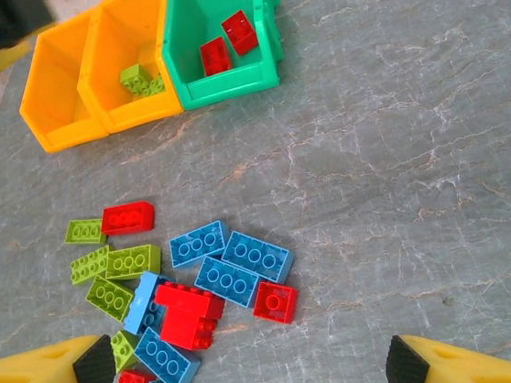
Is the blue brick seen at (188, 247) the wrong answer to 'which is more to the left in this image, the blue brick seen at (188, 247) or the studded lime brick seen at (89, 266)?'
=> yes
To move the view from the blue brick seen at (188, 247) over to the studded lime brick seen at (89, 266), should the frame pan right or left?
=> left
